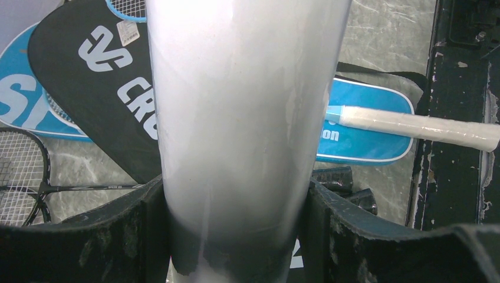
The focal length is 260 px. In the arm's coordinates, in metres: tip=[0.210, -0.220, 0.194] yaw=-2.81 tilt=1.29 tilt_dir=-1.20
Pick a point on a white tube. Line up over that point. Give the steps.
White tube: at (245, 52)
Where the gripper would land: (238, 172)
Offset right in the picture ≈ 0.019 m
Offset up in the picture ≈ 0.004 m
Picture right, in the arm's axes = (cos(yaw), sin(yaw)) = (cos(-2.81), sin(-2.81)) = (-0.946, -0.326)
Picture up, in the arm's axes = (-sin(yaw), cos(yaw)) = (0.326, -0.946)
Move = offset right · picture right + offset up · picture up = 0.019 · (-0.946, -0.326) + 0.004 · (0.326, -0.946) = (-0.017, -0.010) m
Goal = tip + move = (0.210, -0.220) + (-0.017, -0.010) = (0.193, -0.230) m
Length of the move = √((-0.017)² + (-0.010)²) = 0.01972 m
Already lined up (within 0.02 m)? 0.01972 < 0.02, so yes
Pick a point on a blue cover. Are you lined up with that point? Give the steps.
Blue cover: at (351, 145)
Where the gripper would land: (238, 172)
Offset right in the picture ≈ 0.108 m
Offset up in the picture ≈ 0.078 m
Picture right, in the arm's axes = (cos(yaw), sin(yaw)) = (cos(-2.81), sin(-2.81)) = (-0.946, -0.326)
Picture up, in the arm's axes = (-sin(yaw), cos(yaw)) = (0.326, -0.946)
Move = offset right · picture right + offset up · picture up = 0.108 · (-0.946, -0.326) + 0.078 · (0.326, -0.946) = (-0.077, -0.109) m
Goal = tip + move = (0.210, -0.220) + (-0.077, -0.109) = (0.133, -0.329) m
Length of the move = √((-0.077)² + (-0.109)²) = 0.133 m
Lined up (within 0.02 m)? 0.133 ≥ 0.02, so no
